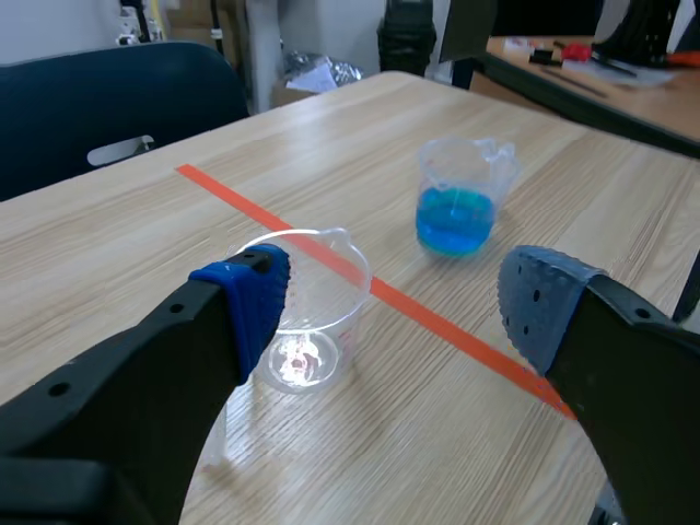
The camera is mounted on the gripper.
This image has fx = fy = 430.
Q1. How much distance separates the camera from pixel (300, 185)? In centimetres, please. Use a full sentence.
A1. From the lens, pixel (300, 185) is about 51.7 cm away.

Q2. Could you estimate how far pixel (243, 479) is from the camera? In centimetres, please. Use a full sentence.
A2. Pixel (243, 479) appears at a camera distance of 25.9 cm.

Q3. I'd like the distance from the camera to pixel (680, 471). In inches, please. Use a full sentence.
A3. In camera coordinates, pixel (680, 471) has a depth of 2.9 in.

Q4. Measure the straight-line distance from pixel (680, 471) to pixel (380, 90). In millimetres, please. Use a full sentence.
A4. A string stretched from pixel (680, 471) to pixel (380, 90) would measure 794 mm.

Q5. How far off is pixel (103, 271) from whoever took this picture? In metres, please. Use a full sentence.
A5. Relative to the camera, pixel (103, 271) sits at a depth of 0.389 m.

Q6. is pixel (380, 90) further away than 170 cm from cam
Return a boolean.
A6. False

